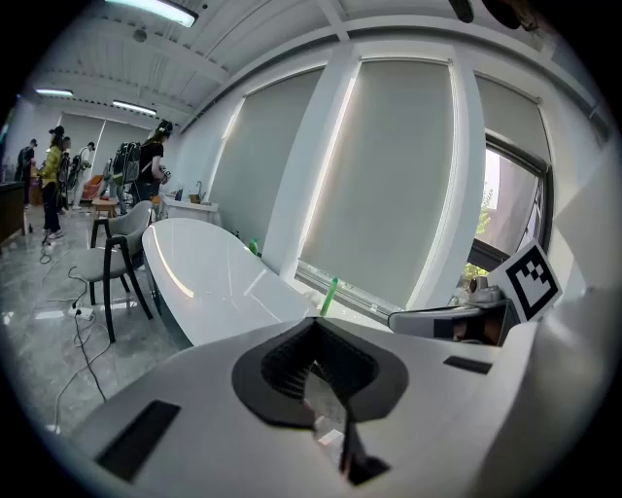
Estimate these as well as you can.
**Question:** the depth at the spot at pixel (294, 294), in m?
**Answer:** 0.775 m

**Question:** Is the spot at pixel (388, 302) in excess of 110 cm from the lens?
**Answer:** no

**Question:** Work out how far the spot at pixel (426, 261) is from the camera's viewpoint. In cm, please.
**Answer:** 68.5 cm

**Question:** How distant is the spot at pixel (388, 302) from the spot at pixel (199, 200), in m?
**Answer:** 1.767 m

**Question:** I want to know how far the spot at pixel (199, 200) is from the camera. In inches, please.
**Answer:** 46.5 in

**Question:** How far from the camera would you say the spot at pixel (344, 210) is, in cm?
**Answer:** 89.4 cm

